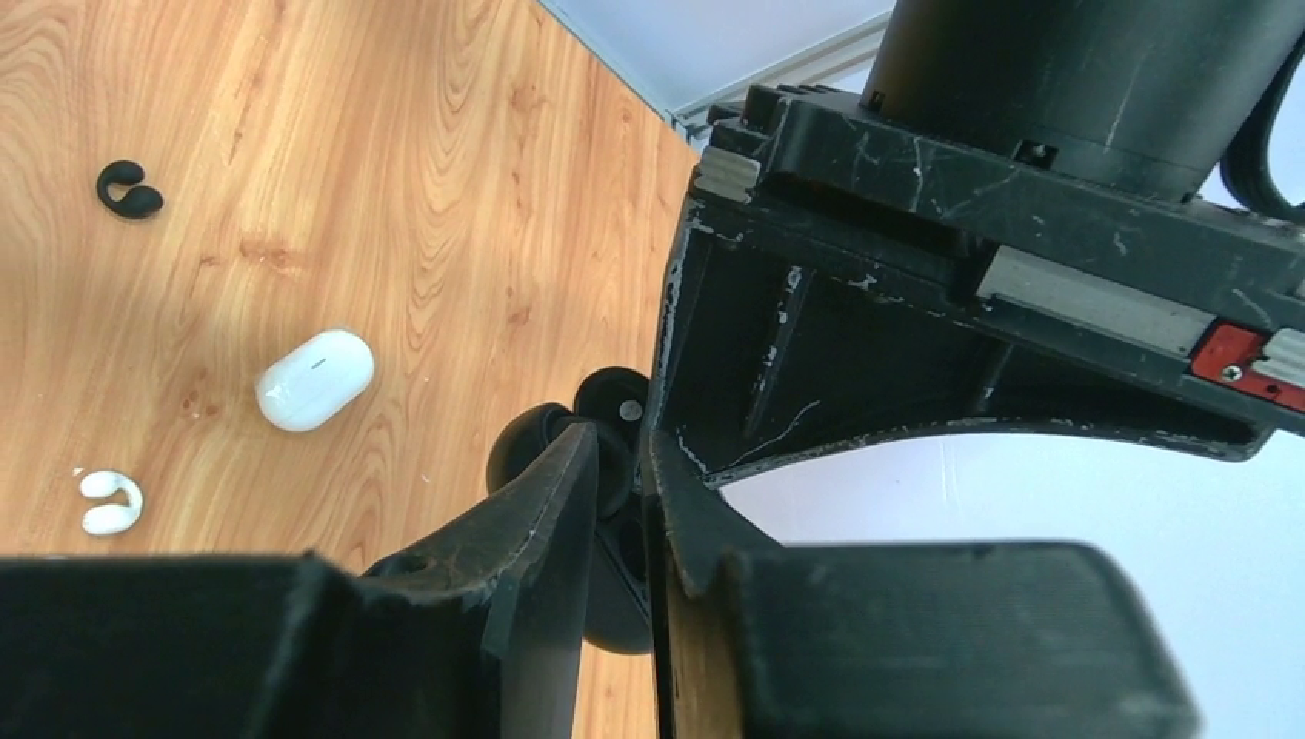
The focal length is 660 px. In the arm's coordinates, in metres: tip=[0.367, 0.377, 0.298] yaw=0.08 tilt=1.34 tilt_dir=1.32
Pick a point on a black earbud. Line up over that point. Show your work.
Black earbud: at (142, 200)
Where the gripper would land: (619, 445)
Offset right in the picture ≈ -0.038 m
Offset up in the picture ≈ 0.142 m
Picture right, in the arm's axes = (cos(yaw), sin(yaw)) = (cos(0.08), sin(0.08)) = (0.997, 0.080)
Picture up, in the arm's axes = (-sin(yaw), cos(yaw)) = (-0.080, 0.997)
Move = offset right · picture right + offset up · picture up = -0.038 · (0.997, 0.080) + 0.142 · (-0.080, 0.997) = (-0.049, 0.139) m
Target = tip + move = (0.367, 0.377) + (-0.049, 0.139) = (0.318, 0.516) m
Distance to move = √((-0.049)² + 0.139²) = 0.147 m
Lined up to begin with (within 0.02 m)? 0.147 ≥ 0.02, so no
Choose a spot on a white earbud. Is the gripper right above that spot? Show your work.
White earbud: at (111, 516)
Where the gripper would land: (619, 445)
Offset right in the picture ≈ -0.019 m
Offset up in the picture ≈ -0.005 m
Picture right, in the arm's axes = (cos(yaw), sin(yaw)) = (cos(0.08), sin(0.08)) = (0.997, 0.080)
Picture up, in the arm's axes = (-sin(yaw), cos(yaw)) = (-0.080, 0.997)
Move = offset right · picture right + offset up · picture up = -0.019 · (0.997, 0.080) + (-0.005) · (-0.080, 0.997) = (-0.019, -0.007) m
Target = tip + move = (0.367, 0.377) + (-0.019, -0.007) = (0.348, 0.370) m
Distance to move = √((-0.019)² + (-0.007)²) = 0.02025 m
Lined up (within 0.02 m)? 0.02025 ≥ 0.02, so no
